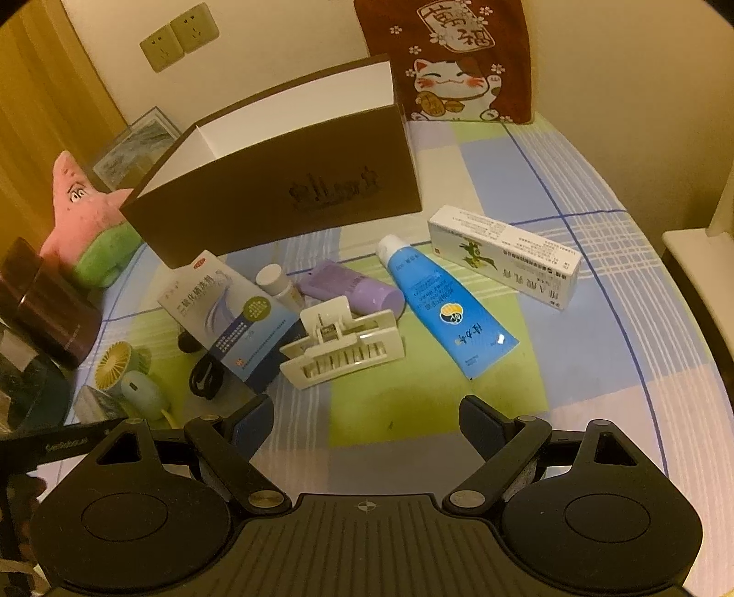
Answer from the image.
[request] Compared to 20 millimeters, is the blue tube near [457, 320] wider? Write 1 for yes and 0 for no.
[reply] 1
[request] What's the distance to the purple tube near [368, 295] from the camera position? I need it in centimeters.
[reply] It's about 25.4 centimeters away.
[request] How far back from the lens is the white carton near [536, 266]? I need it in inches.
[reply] The white carton near [536, 266] sits about 8.6 inches away.
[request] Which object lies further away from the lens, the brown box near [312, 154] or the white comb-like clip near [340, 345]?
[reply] The brown box is farther.
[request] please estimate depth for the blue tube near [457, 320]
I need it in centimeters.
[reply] Approximately 24.5 centimeters.
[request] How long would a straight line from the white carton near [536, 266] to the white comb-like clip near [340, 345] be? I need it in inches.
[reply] roughly 5.8 inches
